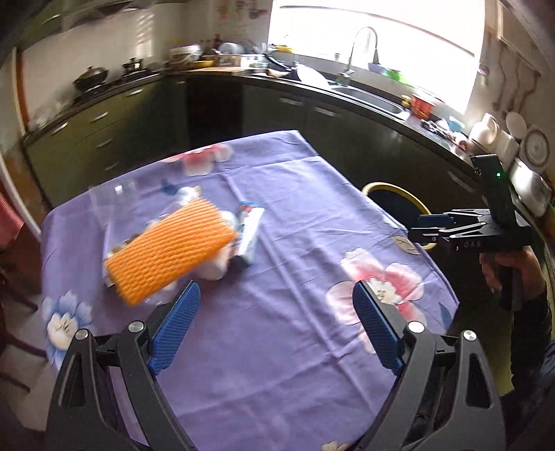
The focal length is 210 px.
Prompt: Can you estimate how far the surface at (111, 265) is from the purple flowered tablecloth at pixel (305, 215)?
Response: ~28.9 cm

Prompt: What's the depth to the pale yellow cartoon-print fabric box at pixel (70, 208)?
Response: No pale yellow cartoon-print fabric box in this image

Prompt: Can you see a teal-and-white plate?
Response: No

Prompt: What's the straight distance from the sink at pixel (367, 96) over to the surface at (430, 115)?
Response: ~39.9 cm

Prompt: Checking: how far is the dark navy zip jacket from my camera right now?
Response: Can't see any dark navy zip jacket

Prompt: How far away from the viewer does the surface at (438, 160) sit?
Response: ~59.8 cm

